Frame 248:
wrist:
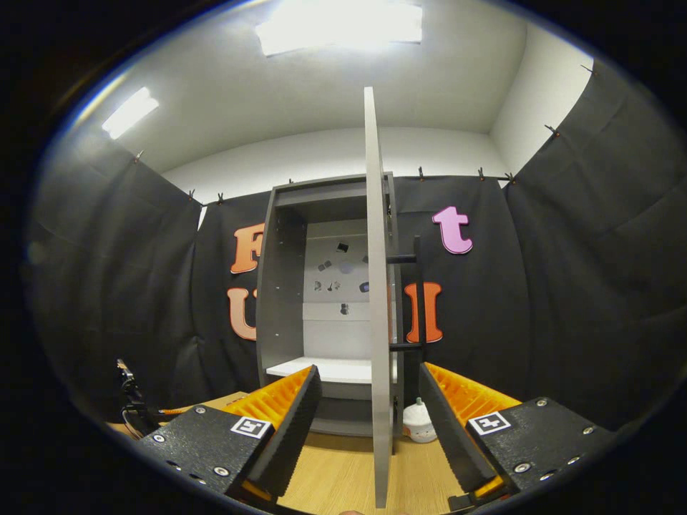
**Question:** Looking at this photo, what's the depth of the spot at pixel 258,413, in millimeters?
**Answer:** Relative to the camera, the spot at pixel 258,413 sits at a depth of 84 mm.

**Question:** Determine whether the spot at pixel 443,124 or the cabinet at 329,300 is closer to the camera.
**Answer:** Of the spot at pixel 443,124 and the cabinet at 329,300, nearest the camera position is the cabinet at 329,300.

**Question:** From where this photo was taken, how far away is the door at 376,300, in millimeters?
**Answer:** The distance from the camera to the door at 376,300 is 182 mm.

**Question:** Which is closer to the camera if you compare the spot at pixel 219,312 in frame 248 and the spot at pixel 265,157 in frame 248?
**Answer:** Depth-wise, of the spot at pixel 219,312 in frame 248 and the spot at pixel 265,157 in frame 248, the nearer is the spot at pixel 219,312 in frame 248.

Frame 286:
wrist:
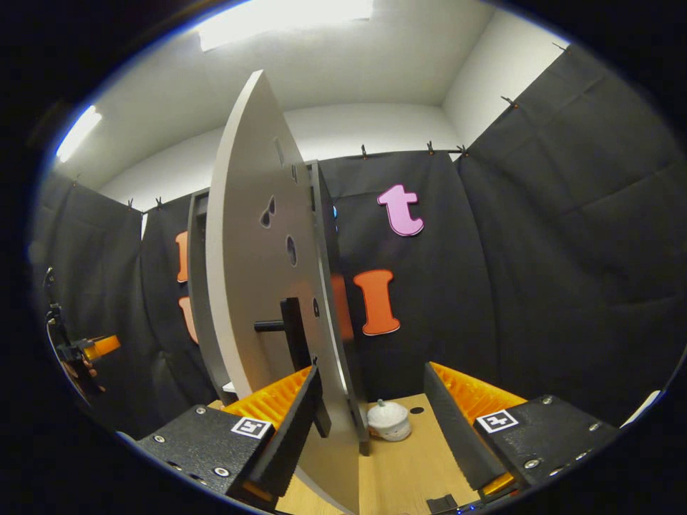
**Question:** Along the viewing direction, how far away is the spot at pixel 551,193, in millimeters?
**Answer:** Judging by eye, the spot at pixel 551,193 is 542 mm from the camera.

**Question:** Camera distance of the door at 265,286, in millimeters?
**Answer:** The photo places the door at 265,286 at a depth of 196 mm.

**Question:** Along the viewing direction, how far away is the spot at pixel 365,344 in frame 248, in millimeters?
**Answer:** The camera depth at the spot at pixel 365,344 in frame 248 is 762 mm.

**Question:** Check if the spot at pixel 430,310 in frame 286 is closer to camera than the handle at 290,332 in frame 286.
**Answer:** no

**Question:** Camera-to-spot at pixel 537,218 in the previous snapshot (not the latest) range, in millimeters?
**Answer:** The distance from the camera to the spot at pixel 537,218 in the previous snapshot (not the latest) is 828 mm.

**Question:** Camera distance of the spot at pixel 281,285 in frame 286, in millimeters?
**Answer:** The camera is separated from the spot at pixel 281,285 in frame 286 by 242 mm.

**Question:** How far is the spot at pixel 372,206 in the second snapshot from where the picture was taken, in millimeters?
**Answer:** In camera coordinates, the spot at pixel 372,206 in the second snapshot has a depth of 1084 mm.

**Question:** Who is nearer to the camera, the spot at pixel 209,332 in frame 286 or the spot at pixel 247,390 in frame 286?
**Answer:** Out of the spot at pixel 209,332 in frame 286 and the spot at pixel 247,390 in frame 286, closest to the camera is the spot at pixel 247,390 in frame 286.

